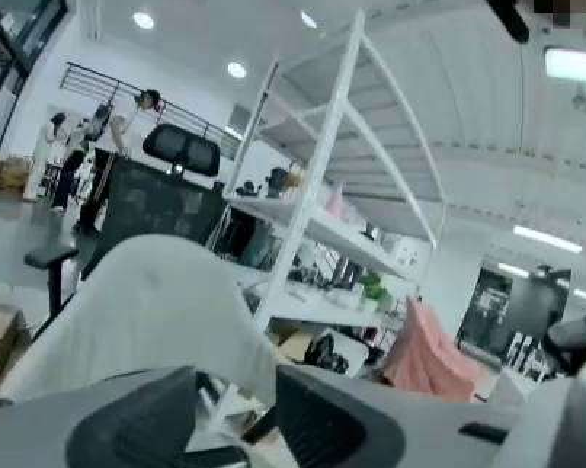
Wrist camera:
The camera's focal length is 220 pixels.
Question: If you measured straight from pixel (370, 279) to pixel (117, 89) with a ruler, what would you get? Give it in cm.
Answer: 701 centimeters

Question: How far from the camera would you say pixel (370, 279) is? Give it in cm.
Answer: 154 centimeters

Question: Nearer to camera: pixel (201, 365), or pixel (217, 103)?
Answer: Pixel (201, 365)

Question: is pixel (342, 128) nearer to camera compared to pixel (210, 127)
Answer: Yes

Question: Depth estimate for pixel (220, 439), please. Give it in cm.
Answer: 63 centimeters

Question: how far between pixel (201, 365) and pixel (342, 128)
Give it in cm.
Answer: 102 centimeters

